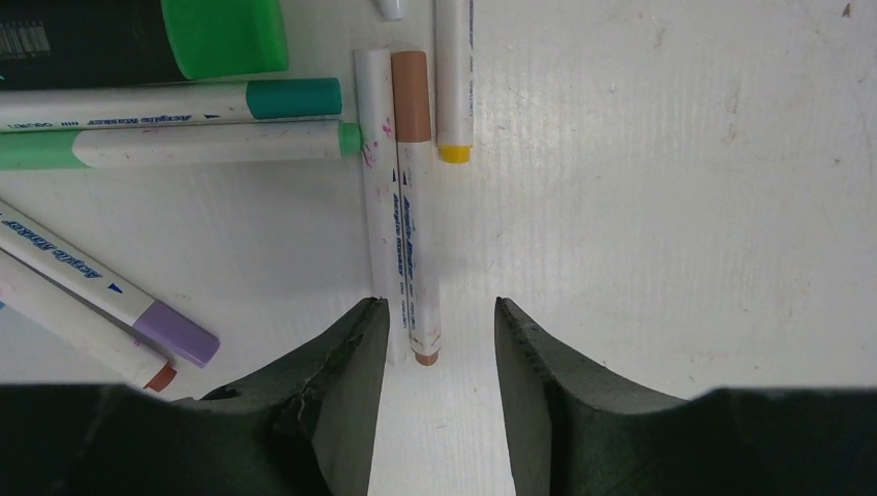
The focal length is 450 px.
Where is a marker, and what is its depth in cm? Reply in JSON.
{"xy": [28, 242], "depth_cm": 15.3}
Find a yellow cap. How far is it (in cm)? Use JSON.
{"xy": [455, 154], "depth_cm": 16.5}
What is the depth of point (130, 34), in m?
0.133
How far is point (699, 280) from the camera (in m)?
0.206
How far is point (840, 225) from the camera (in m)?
0.208
